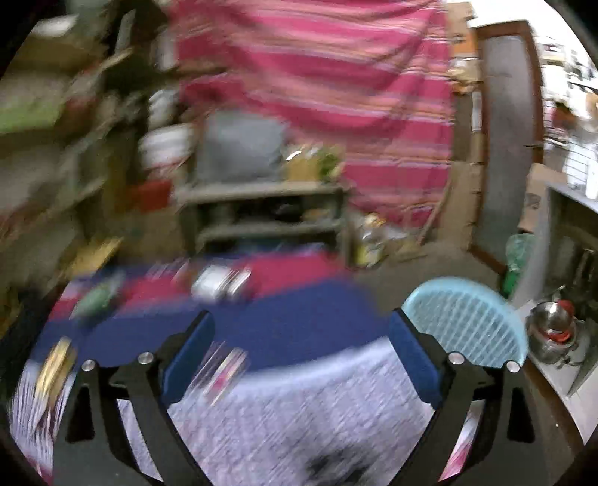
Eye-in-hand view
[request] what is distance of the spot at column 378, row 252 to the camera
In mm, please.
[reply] 1301 millimeters, roughly.
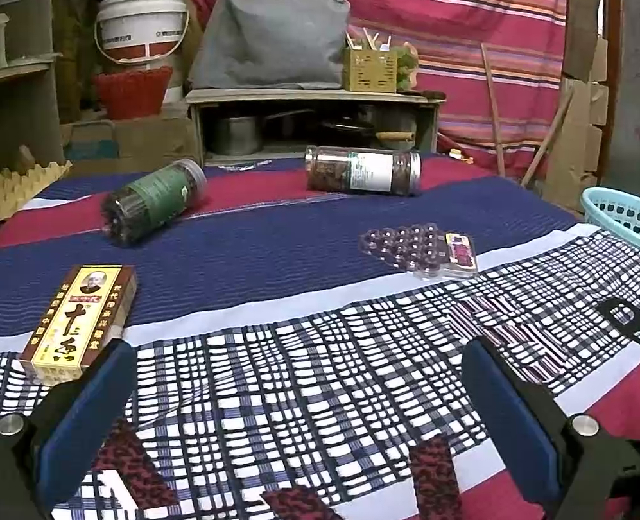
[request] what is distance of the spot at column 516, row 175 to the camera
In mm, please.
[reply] 1743 millimeters, roughly.
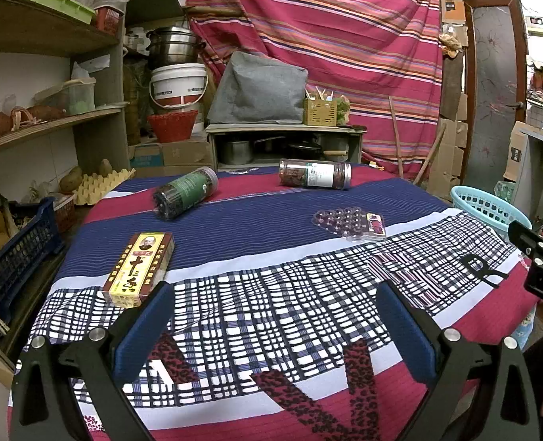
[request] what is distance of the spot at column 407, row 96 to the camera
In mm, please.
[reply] 1430 millimeters, roughly.
